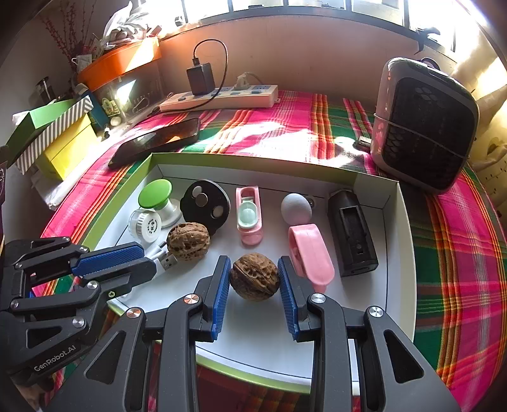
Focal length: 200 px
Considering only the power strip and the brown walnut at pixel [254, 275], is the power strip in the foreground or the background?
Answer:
The background.
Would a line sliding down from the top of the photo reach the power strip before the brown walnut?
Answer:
Yes.
